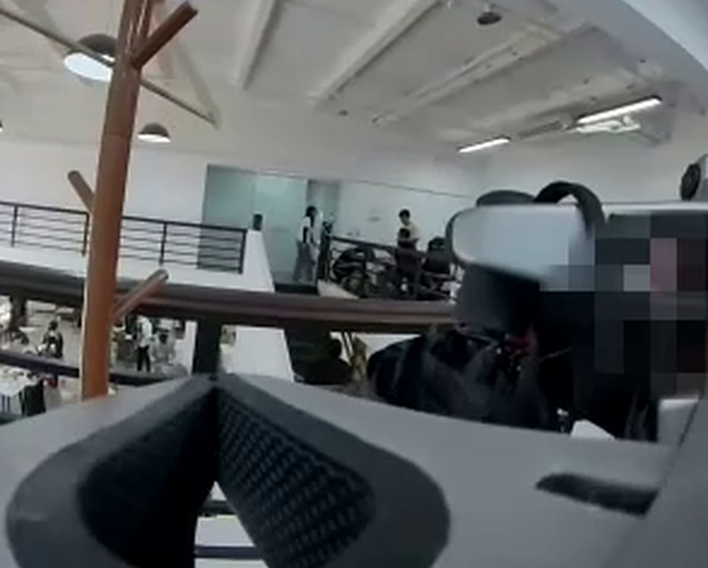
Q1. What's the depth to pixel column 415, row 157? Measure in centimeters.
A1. 736.5 centimeters

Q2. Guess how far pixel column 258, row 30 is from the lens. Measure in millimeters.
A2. 3832 millimeters

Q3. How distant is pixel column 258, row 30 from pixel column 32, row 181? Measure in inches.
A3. 193.3 inches

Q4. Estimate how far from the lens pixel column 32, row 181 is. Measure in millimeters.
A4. 4556 millimeters

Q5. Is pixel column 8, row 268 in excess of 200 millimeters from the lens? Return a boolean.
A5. True

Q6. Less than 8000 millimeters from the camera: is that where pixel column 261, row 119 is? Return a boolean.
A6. True

